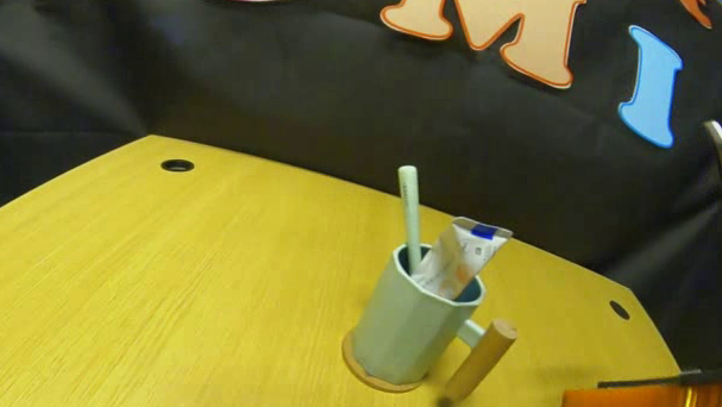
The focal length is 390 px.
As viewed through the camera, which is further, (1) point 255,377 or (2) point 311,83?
(2) point 311,83

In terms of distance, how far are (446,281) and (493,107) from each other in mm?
475

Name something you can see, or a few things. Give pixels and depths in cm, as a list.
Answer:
- yellow wood-grain desk (112, 326): 22.4 cm
- pale green faceted cup (403, 323): 24.0 cm
- white toothpaste tube (458, 254): 21.3 cm
- round brown coaster (364, 377): 26.4 cm
- pale green toothbrush (409, 210): 26.2 cm

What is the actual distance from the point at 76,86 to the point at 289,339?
60.4cm

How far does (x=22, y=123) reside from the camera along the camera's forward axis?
496mm

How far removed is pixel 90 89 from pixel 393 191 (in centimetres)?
57.3

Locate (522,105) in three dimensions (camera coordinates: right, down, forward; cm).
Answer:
(27.9, -20.1, 59.4)

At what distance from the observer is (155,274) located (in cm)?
29.9

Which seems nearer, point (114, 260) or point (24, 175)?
point (114, 260)

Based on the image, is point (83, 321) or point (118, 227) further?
point (118, 227)

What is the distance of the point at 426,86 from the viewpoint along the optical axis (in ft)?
1.926

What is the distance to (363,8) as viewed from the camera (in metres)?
0.522

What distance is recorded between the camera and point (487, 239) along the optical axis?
205 millimetres

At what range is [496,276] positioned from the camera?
20.89 inches

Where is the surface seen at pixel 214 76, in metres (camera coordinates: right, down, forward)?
(-0.223, -0.250, 0.569)

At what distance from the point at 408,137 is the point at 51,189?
21.53 inches

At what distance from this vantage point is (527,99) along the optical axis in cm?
58.8

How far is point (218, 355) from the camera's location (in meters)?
0.241
